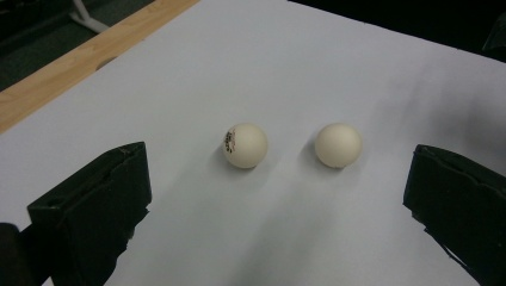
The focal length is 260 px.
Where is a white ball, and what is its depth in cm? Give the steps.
Position in the image: (245, 141)
Endpoints: (229, 161), (260, 129)
Size in pixels = sqrt((260 - 229)^2 + (161 - 129)^2) = 45 px
Physical size: about 3.7 cm
Distance = focal length * physical size / size in pixels = 260 * 3.7 / 45 = 21.4 cm
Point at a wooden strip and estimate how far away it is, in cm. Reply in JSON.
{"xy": [49, 81], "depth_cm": 34.0}
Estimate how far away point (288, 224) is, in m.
0.210
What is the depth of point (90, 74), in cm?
34.9
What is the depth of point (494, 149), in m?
0.251
